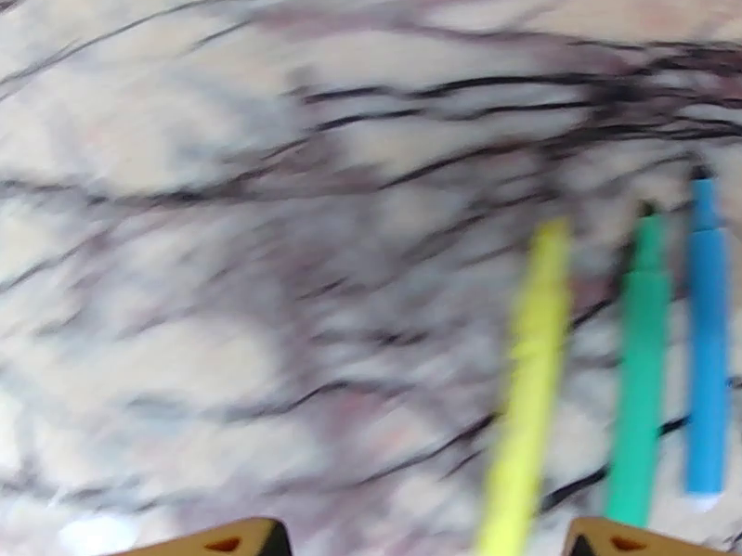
Operator: Sweeping the yellow pen located at (544, 300) away from the blue pen located at (705, 244) means moving it which way in the image, right or left?
Robot: left
Operator: Which way, right or left, should you tell someone standing behind the camera and facing the same way to turn so the green pen located at (647, 280) is straight ahead?
Robot: right
Operator: If the yellow pen located at (544, 300) and the blue pen located at (705, 244) traded places, would the yellow pen located at (544, 300) then be on the left or right of the blue pen located at (705, 244) in the photo?
Robot: right
